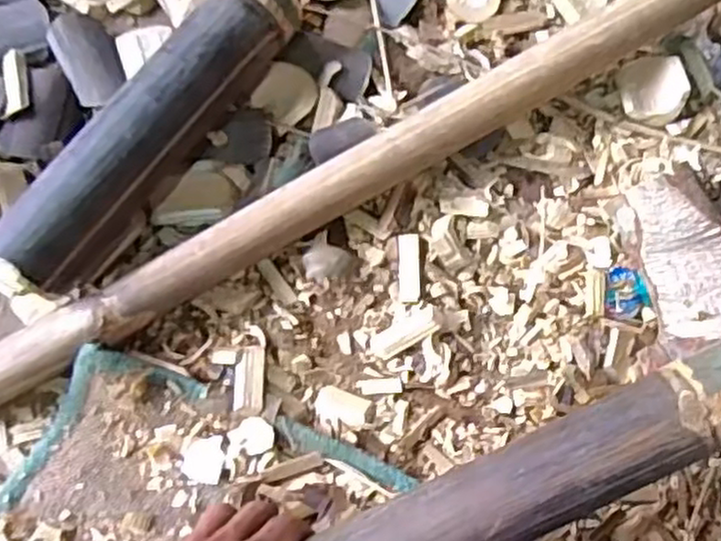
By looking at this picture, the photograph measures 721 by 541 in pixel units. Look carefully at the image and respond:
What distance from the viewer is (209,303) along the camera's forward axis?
555 mm

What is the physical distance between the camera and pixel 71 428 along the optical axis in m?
0.55

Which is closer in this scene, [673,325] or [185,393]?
[673,325]

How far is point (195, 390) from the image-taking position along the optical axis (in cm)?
53.0

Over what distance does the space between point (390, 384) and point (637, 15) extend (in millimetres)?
325

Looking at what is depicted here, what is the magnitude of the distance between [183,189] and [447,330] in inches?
8.54

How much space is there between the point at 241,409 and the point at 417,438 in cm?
12.3

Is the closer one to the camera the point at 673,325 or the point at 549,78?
the point at 673,325

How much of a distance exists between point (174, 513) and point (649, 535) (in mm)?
329

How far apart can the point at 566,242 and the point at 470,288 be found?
80 mm

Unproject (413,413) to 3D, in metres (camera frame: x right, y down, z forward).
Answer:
(0.041, 0.104, 0.520)

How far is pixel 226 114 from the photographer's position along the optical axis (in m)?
0.57

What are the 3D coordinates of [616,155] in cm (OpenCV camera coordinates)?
(20.0, -9.0, 53.9)

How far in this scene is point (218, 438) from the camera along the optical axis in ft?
1.72

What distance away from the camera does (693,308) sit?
46.6cm

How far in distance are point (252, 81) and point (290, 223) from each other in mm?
121

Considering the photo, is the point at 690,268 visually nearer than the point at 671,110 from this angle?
Yes

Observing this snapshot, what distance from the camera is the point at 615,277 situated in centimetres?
50.5

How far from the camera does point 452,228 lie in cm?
53.8

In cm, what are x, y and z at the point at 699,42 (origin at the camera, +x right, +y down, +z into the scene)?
(26.4, -17.8, 52.9)

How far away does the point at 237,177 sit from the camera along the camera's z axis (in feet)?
1.85
